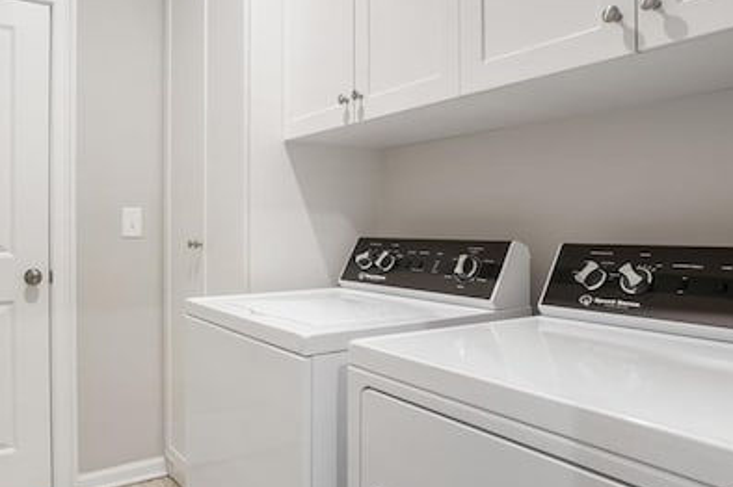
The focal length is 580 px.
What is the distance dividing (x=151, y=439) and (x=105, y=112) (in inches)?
56.1

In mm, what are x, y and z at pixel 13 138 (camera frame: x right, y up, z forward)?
(-1367, 408, 2108)

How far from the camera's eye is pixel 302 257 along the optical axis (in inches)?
77.2

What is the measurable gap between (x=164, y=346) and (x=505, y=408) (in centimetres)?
199

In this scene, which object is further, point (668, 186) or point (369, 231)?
point (369, 231)

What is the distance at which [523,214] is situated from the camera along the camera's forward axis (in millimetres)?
1716

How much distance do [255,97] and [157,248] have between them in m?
0.97

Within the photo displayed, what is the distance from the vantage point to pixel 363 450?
106 centimetres

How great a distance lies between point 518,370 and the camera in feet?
3.05

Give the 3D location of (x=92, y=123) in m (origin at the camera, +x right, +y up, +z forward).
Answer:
(-1.14, 0.50, 2.28)

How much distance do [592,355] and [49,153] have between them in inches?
81.5

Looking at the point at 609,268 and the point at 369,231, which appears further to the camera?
the point at 369,231

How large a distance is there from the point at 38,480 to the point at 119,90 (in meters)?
1.62

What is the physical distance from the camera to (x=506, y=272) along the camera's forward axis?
1539 mm

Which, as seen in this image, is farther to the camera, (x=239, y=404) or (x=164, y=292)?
(x=164, y=292)

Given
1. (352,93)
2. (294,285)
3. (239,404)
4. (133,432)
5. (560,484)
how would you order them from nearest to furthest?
(560,484), (239,404), (352,93), (294,285), (133,432)

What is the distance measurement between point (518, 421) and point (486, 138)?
1141 millimetres

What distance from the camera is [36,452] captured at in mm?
2209

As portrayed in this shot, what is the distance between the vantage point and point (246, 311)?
1.45 metres

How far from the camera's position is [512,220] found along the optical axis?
1745 millimetres

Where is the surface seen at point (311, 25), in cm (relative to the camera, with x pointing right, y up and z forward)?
(-17, 68, 179)

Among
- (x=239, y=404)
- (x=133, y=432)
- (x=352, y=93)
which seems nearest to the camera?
(x=239, y=404)

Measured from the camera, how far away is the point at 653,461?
27.5 inches
